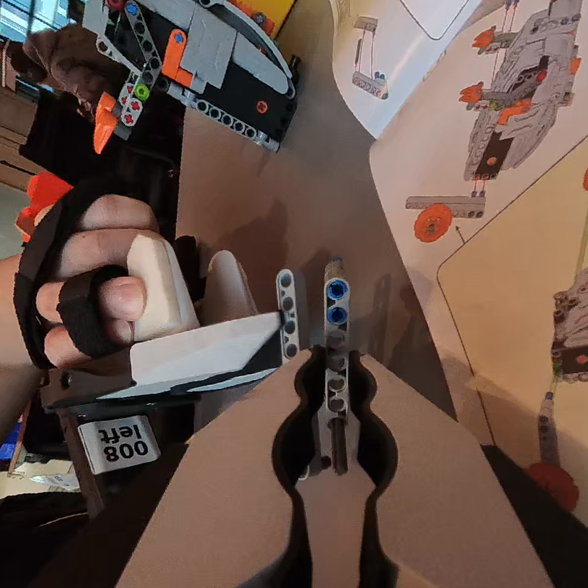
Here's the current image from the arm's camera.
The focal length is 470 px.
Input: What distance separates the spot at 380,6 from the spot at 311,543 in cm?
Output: 22.1cm.
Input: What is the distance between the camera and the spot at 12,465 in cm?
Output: 318.4cm.
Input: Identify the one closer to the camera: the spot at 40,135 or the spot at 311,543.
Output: The spot at 311,543.
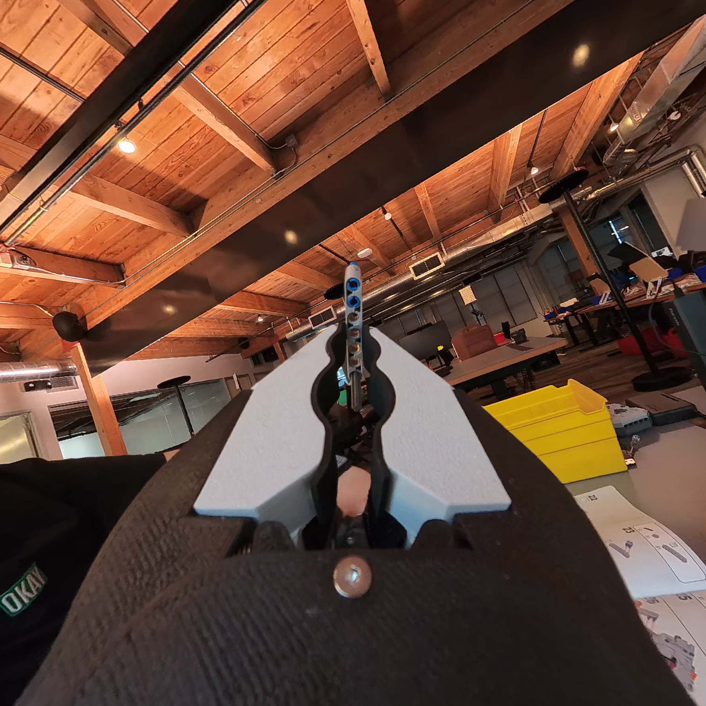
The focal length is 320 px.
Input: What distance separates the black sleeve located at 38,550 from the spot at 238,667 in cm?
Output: 47.1cm.
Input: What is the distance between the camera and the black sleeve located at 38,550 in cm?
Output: 34.6cm.
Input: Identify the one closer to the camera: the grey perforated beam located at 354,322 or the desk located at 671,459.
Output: The grey perforated beam.
